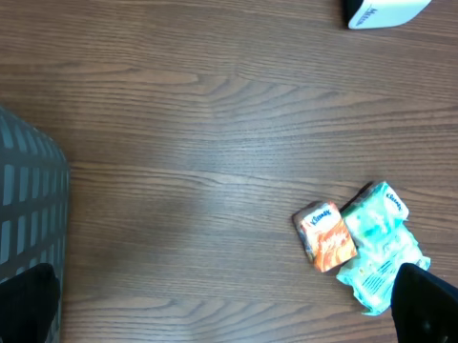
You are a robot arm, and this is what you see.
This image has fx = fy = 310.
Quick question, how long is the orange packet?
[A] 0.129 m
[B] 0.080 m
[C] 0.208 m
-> [B]
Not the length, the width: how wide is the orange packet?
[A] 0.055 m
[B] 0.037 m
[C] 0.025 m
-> [A]
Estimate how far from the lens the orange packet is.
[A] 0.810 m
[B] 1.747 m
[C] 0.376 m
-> [C]
